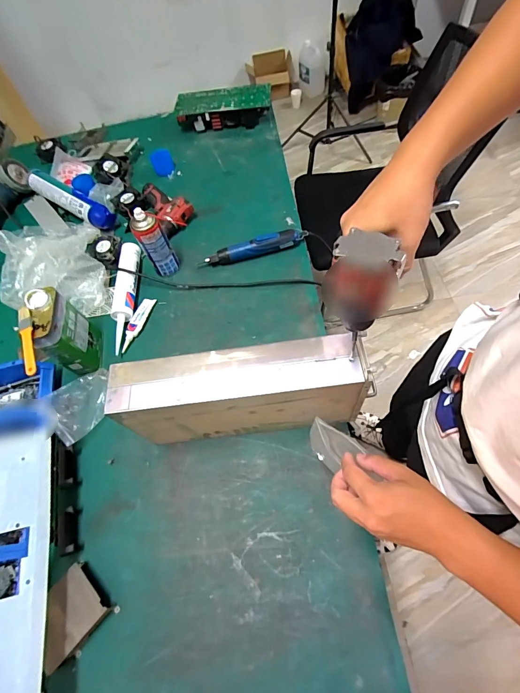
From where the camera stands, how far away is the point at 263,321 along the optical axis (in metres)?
0.797

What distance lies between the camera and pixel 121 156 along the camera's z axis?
42.25 inches

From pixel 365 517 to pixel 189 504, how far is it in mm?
376

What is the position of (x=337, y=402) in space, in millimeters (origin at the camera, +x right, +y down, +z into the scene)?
(125, 92, 557)

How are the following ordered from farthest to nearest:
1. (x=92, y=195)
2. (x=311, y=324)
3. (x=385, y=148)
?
(x=385, y=148) > (x=92, y=195) > (x=311, y=324)

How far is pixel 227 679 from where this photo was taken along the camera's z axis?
50.7 cm

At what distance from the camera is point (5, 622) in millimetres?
519

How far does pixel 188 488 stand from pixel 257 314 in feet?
1.314

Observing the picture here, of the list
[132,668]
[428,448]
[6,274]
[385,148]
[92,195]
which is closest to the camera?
[428,448]

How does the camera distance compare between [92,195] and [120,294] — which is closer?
[120,294]

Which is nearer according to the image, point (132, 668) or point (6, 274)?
point (132, 668)

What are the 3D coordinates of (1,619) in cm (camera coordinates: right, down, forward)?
(-39.2, 41.4, 52.1)

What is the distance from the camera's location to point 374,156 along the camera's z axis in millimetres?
2138

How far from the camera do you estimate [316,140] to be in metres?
1.367

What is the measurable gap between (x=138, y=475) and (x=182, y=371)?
0.283m

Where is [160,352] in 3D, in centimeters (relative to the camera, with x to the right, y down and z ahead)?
(-22.6, 1.3, 78.0)

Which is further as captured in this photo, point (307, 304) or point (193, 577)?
point (307, 304)

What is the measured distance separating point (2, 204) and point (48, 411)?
2.432 ft

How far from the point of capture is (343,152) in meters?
2.124

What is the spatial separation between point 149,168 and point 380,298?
3.310 feet

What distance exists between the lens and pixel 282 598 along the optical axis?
548mm

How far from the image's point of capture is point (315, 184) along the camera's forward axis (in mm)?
1366

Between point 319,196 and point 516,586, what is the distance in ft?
4.156
